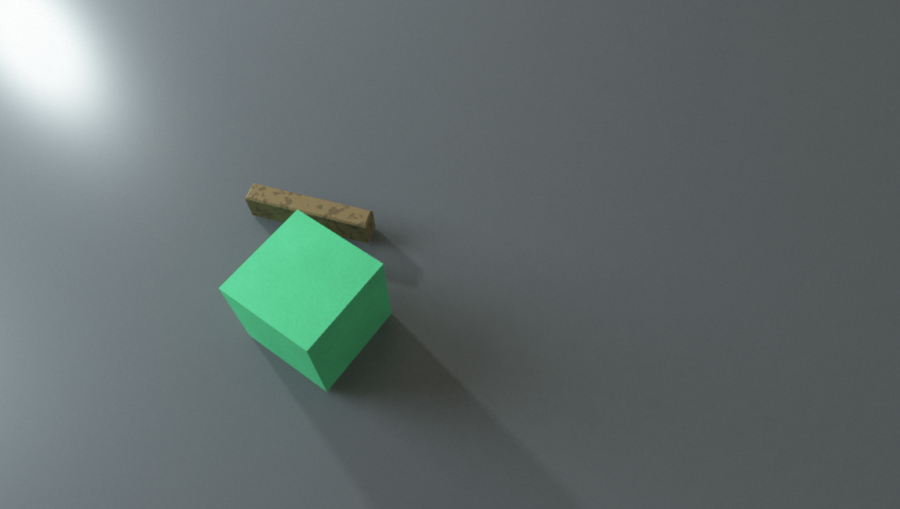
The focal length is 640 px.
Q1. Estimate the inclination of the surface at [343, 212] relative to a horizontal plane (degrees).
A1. 0

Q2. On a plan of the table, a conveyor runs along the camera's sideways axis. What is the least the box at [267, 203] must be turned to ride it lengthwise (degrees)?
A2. 16

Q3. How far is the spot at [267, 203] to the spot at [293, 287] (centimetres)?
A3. 6.9

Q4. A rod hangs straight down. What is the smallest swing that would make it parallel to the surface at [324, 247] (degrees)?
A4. 90

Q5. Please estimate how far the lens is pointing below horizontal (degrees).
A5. 59

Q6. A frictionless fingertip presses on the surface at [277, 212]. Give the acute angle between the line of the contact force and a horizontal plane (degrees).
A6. 0

